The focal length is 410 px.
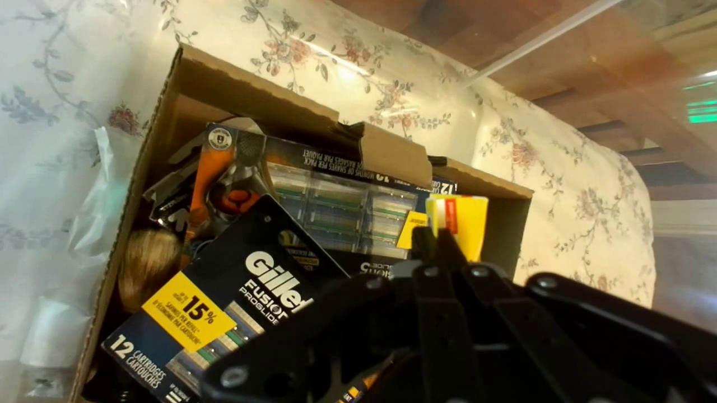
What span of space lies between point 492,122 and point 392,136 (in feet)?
0.700

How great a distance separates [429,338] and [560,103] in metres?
0.456

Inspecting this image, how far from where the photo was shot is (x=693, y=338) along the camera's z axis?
9.7cm

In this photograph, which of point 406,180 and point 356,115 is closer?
point 406,180

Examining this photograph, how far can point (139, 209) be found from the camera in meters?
0.279

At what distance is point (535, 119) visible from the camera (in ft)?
1.588

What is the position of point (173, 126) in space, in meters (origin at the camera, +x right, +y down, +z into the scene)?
(-0.140, -0.058, 0.308)

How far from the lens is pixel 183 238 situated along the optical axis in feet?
0.892

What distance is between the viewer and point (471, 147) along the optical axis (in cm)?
43.3

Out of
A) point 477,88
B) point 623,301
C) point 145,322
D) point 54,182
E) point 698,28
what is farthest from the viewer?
point 477,88

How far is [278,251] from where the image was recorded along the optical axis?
26.1 centimetres

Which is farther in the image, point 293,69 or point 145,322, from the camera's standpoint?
point 293,69

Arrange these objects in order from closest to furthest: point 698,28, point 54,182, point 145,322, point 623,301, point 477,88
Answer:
point 623,301, point 145,322, point 54,182, point 698,28, point 477,88

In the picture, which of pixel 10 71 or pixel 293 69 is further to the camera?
pixel 293 69

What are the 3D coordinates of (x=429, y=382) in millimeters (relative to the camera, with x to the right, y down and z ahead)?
(12, 32, 75)

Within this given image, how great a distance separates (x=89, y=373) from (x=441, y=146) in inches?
13.33

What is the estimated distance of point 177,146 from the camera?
12.18 inches

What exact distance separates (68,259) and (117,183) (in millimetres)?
66

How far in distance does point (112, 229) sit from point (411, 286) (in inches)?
8.96

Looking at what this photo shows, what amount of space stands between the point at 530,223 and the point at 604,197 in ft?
0.493

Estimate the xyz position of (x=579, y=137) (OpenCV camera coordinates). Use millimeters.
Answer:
(279, -85, 527)

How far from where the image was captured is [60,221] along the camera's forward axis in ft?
0.899

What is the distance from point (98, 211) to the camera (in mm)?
269
